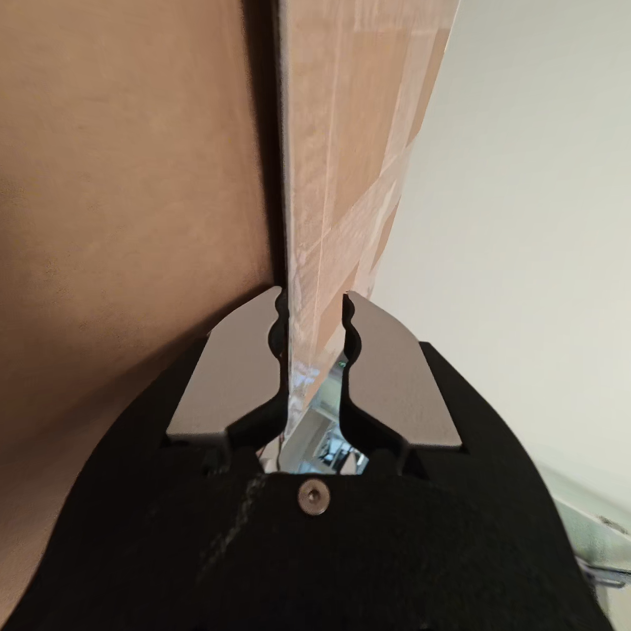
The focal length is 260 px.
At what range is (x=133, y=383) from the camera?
0.09m

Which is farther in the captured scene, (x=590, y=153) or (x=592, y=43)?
(x=590, y=153)

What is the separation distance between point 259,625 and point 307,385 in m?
0.30

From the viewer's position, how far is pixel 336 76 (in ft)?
0.32

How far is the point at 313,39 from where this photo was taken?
0.261 feet

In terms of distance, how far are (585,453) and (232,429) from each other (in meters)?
2.05

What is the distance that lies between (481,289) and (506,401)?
73.0 cm

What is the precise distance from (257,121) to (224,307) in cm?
6.8

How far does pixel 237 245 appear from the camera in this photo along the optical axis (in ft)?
0.34

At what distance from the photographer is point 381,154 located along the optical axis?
0.621ft

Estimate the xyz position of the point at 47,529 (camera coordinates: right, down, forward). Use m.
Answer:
(-0.083, 0.066, 0.082)

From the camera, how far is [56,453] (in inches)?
2.90

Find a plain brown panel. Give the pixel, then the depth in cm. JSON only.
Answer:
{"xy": [136, 171], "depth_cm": 6.2}

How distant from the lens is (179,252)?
8.1cm

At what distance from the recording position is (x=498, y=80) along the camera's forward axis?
2.484 feet

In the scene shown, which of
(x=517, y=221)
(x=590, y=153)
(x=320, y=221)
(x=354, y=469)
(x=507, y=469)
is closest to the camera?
(x=507, y=469)

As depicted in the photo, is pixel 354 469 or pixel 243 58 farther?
pixel 354 469

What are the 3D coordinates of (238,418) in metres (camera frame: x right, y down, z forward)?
(-0.019, 0.025, 0.065)
